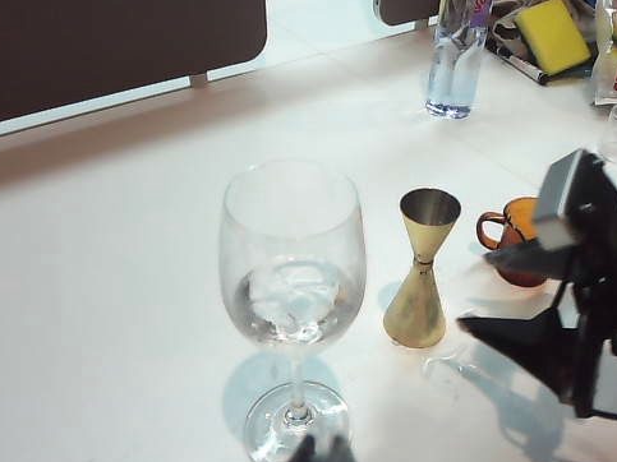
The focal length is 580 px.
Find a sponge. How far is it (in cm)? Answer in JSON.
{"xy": [548, 28], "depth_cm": 84.6}
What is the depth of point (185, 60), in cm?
72.7
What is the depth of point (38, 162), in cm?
62.1
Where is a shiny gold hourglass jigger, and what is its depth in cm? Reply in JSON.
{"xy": [414, 318], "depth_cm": 45.2}
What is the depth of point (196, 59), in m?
0.734
